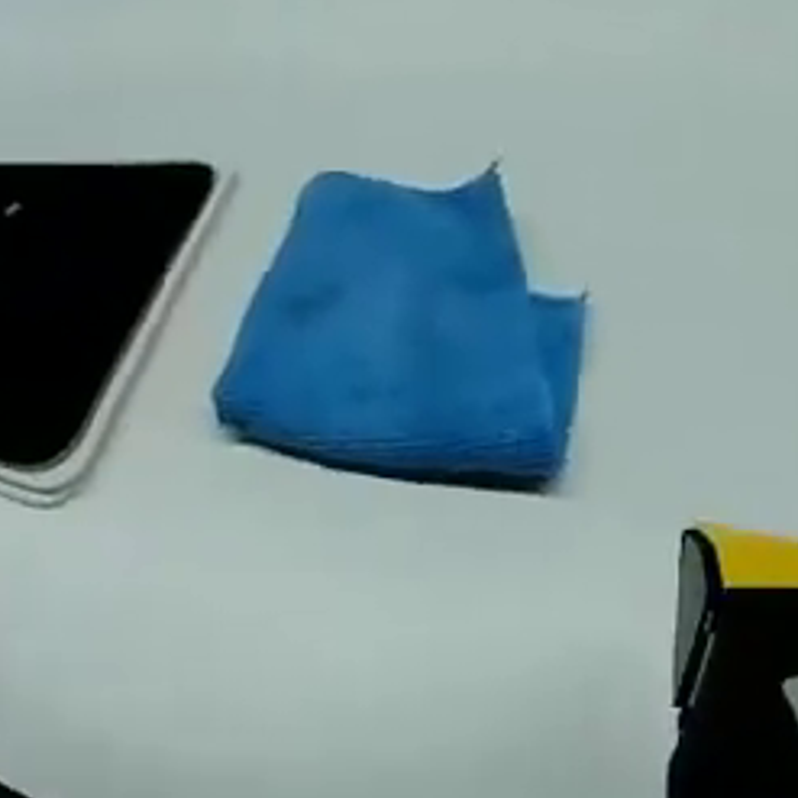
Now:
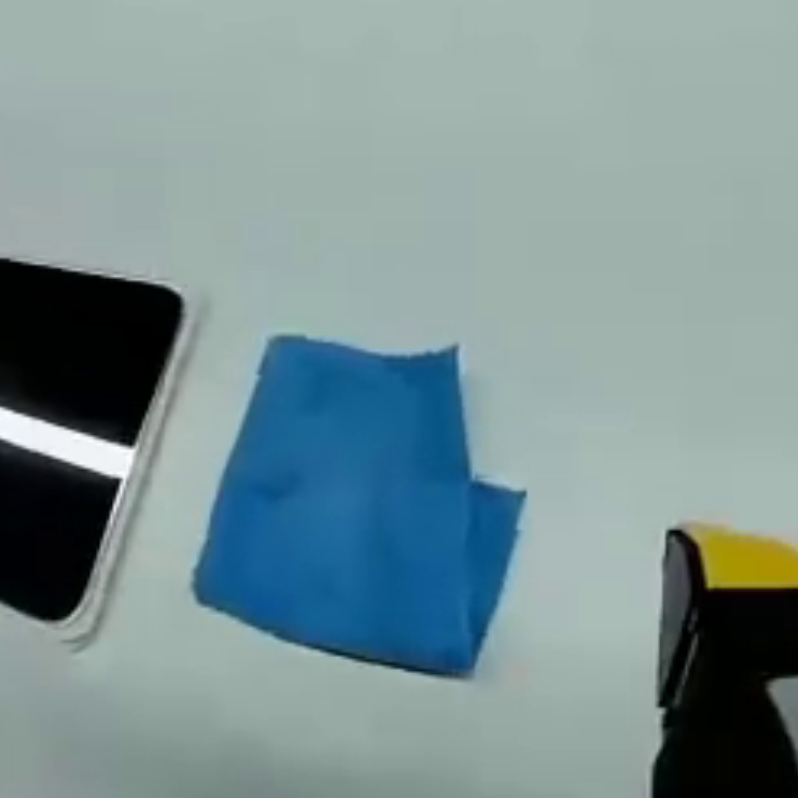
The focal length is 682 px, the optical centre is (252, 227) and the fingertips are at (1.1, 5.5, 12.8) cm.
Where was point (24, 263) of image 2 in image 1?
[49, 164]
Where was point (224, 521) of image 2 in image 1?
[253, 335]
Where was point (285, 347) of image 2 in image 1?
[326, 181]
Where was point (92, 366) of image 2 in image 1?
[112, 235]
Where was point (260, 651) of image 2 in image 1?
[289, 480]
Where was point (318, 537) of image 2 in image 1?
[362, 344]
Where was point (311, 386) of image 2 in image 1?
[351, 213]
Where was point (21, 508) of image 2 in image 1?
[14, 351]
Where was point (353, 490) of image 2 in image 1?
[401, 299]
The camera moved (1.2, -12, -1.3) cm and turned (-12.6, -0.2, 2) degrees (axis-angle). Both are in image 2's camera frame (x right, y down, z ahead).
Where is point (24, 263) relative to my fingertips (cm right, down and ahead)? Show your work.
Match in image 1: (49, 164)
Lens distortion: small
With the camera's turn undone = (49, 164) rotated by (12.6, 0.2, -2) degrees = (38, 15)
Shift in y = 15 - 263 = -248 px
Pixels from centre = 15 - 227 = -212 px
Depth = (focal length × move down - pixels from centre × move ahead) / shift = (682 × (-12) - (-212) × (-1.3)) / (-248) = (-8184 - 275.6) / (-248) = -8459.6 / (-248) = 34.1 cm
Right of the camera ≈ -11.9 cm
Down from the camera ≈ 1.9 cm
Offset = (right, down, depth) - fingertips = (-11.9, 1.9, 34.1) - (1.1, 5.5, 12.8) = (-13.0, -3.6, 21.3) cm
Is that point where the fingertips would close? no
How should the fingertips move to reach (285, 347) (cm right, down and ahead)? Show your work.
Match in image 1: (326, 181)
Lens distortion: small
With the camera's turn undone = (326, 181) rotated by (12.6, 0.2, -2) degrees = (327, 23)
Shift in y = 23 - 347 = -324 px
Pixels from centre = 23 - 227 = -204 px
Depth = (focal length × move down - pixels from centre × move ahead) / shift = (682 × (-12) - (-204) × (-1.3)) / (-324) = (-8184 - 265.2) / (-324) = -8449.2 / (-324) = 26.1 cm
Right of the camera = (x - centre x) × depth / focal length = (285 - 252) × 26.1 / 682 = 1.3 cm
Down from the camera = (y - centre y) × depth / focal length = (347 - 227) × 26.1 / 682 = 4.6 cm
Offset = (right, down, depth) - fingertips = (1.3, 4.6, 26.1) - (1.1, 5.5, 12.8) = (0.2, -0.9, 13.3) cm
Is that point where the fingertips would close? no
